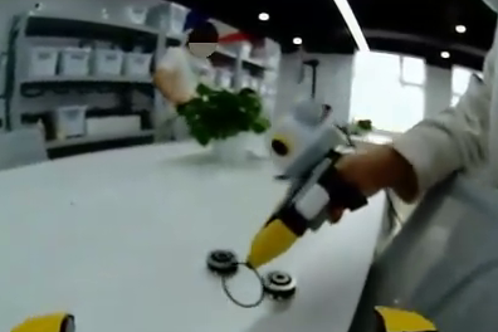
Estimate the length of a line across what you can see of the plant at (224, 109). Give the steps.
Actual span ~ 29.2 cm
Endpoints: (185, 118), (260, 102)
Span in the image = sqrt((260 - 185)**2 + (118 - 102)**2) = 77 px
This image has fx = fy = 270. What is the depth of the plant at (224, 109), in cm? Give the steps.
Distance = focal length * actual span / span in the image = 270 * 29.2 / 77 = 102.4 cm
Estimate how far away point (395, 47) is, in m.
3.761
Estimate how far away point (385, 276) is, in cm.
33.4
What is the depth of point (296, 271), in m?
0.359
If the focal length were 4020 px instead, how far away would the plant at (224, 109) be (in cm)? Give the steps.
Distance = focal length * actual span / span in the image = 4020 * 29.2 / 77 = 1524.5 cm
